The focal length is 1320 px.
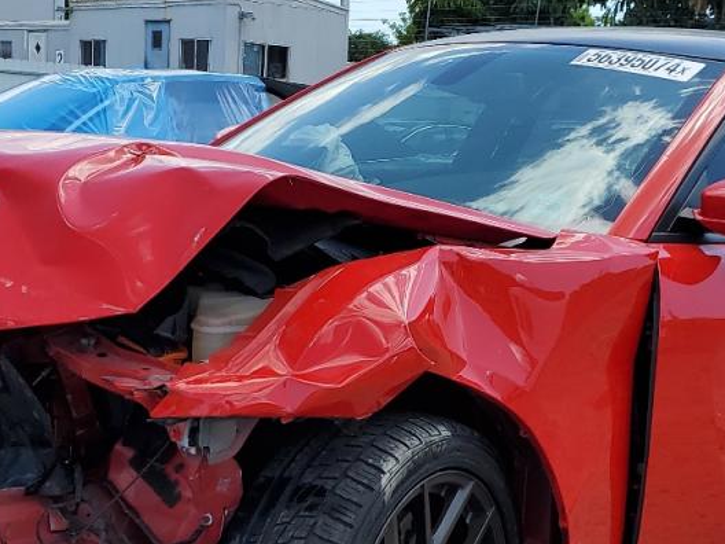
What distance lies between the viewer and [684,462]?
9.30 feet

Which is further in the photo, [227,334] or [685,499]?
[685,499]

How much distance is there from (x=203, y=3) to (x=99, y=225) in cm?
2849

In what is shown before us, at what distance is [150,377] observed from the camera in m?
2.23

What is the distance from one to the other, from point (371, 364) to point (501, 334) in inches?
13.5

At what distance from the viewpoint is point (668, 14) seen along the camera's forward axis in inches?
651

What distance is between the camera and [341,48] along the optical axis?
108 feet

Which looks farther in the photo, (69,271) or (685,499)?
(685,499)

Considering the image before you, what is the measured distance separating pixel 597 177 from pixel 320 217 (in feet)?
2.71

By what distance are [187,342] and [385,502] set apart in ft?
1.57

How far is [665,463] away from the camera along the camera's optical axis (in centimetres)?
279

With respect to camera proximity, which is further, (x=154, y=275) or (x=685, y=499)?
(x=685, y=499)

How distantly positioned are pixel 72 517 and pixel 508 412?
842 millimetres

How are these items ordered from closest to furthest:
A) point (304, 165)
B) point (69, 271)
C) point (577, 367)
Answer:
point (69, 271), point (577, 367), point (304, 165)

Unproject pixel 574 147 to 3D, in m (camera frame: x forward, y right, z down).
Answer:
(3.09, 0.50, -0.29)

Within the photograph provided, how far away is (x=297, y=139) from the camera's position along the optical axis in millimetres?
3524

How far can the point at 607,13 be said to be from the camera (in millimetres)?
17533

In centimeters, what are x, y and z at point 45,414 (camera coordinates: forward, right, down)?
(246, -59, 27)

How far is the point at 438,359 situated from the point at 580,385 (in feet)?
1.33

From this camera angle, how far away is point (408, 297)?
2.33m

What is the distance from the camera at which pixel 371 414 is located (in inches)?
92.3

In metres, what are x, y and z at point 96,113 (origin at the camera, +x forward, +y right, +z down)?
(7.10, -1.40, -0.83)

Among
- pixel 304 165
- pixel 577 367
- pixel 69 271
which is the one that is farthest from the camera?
pixel 304 165
